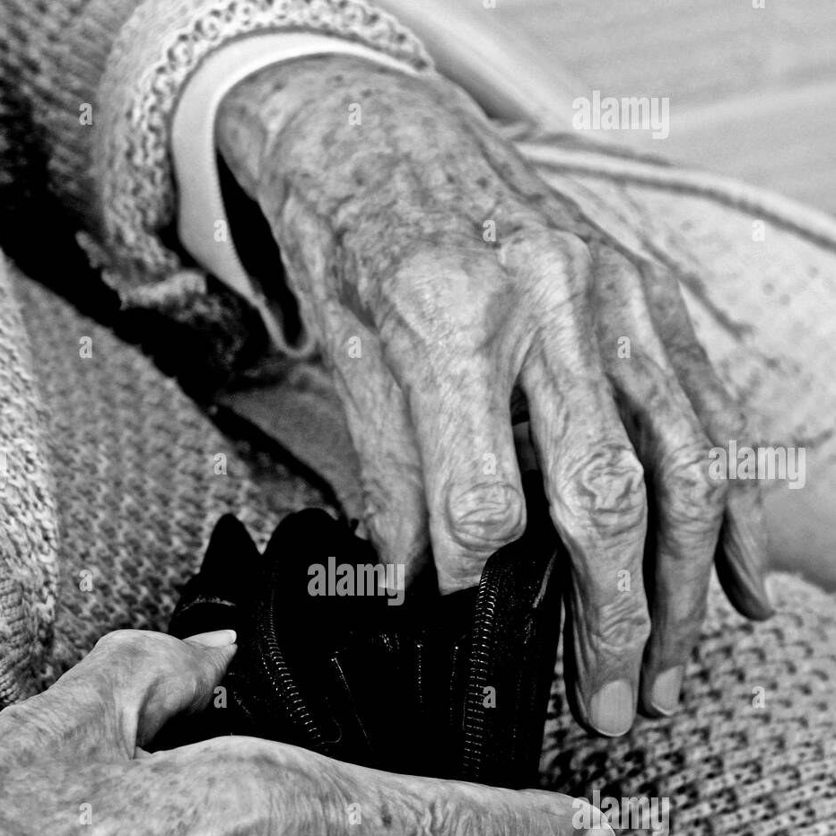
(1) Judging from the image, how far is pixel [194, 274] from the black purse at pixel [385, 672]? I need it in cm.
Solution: 15.4 centimetres
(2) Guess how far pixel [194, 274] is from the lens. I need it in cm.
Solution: 49.0 centimetres
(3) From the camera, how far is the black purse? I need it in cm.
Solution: 37.6 centimetres
